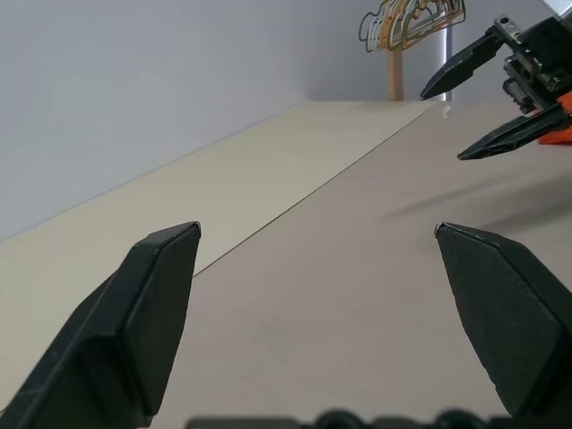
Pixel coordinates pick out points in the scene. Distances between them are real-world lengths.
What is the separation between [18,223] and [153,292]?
66.2 centimetres

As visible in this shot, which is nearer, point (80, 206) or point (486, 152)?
point (486, 152)

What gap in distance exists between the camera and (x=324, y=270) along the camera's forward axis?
0.353m

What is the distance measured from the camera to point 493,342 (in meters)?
0.078

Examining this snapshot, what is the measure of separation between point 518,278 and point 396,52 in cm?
89.9

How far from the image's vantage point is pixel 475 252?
0.086 m

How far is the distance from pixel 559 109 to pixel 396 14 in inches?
24.21

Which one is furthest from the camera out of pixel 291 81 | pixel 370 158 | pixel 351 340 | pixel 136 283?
pixel 291 81

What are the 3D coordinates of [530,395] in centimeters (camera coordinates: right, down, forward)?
(4.6, 3.4, 6.6)

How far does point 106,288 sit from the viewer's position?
67 millimetres

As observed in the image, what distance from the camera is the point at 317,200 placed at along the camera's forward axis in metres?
0.491

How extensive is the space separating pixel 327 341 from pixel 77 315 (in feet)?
0.769

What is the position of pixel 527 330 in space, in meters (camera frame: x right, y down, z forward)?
(0.045, 0.022, 0.067)

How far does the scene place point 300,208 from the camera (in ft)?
1.572

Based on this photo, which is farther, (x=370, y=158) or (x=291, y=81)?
(x=291, y=81)

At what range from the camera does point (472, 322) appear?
8.7 cm

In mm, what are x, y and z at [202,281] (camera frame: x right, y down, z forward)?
(-89, 71, 381)

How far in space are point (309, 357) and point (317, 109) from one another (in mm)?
783

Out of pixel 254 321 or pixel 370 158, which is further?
pixel 370 158

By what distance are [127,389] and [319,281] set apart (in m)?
0.281

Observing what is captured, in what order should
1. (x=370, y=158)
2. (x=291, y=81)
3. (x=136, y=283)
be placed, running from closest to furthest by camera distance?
1. (x=136, y=283)
2. (x=370, y=158)
3. (x=291, y=81)

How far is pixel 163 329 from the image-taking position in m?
0.074

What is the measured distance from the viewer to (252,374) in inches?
10.30
